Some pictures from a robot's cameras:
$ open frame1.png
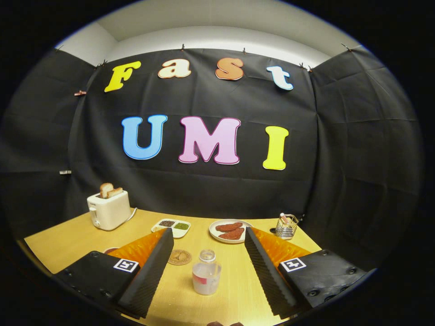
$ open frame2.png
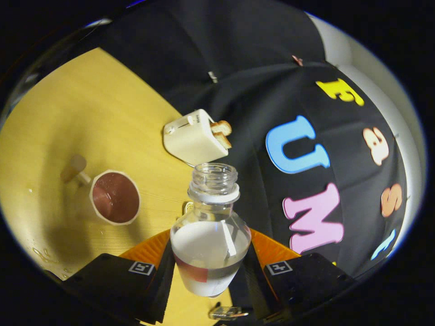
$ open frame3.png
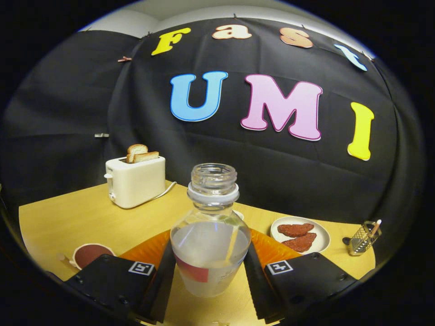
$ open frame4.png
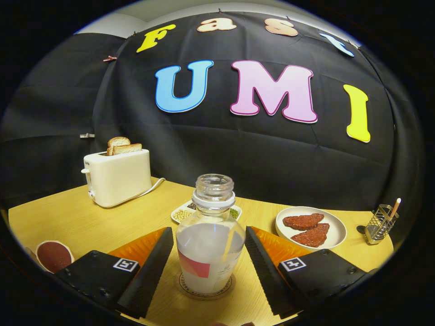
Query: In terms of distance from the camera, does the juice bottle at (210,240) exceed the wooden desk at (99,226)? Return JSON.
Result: {"answer": false}
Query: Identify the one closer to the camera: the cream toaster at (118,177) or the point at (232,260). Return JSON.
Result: {"answer": "point at (232,260)"}
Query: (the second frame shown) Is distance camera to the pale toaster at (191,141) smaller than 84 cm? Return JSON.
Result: {"answer": true}
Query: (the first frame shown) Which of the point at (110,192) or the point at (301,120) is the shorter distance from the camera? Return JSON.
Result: {"answer": "point at (110,192)"}
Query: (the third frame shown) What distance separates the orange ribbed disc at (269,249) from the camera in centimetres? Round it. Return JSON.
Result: {"answer_cm": 9}
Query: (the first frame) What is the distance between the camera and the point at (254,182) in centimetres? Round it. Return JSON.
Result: {"answer_cm": 84}
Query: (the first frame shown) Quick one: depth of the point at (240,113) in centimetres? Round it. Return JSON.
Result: {"answer_cm": 84}
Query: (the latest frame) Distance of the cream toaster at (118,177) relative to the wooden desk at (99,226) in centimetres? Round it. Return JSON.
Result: {"answer_cm": 17}
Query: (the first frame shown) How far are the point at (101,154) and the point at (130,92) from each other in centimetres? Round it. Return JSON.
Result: {"answer_cm": 53}
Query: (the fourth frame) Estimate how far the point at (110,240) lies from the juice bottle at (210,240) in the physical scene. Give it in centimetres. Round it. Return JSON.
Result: {"answer_cm": 26}
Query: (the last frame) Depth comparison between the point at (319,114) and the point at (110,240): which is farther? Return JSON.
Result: {"answer": "point at (319,114)"}
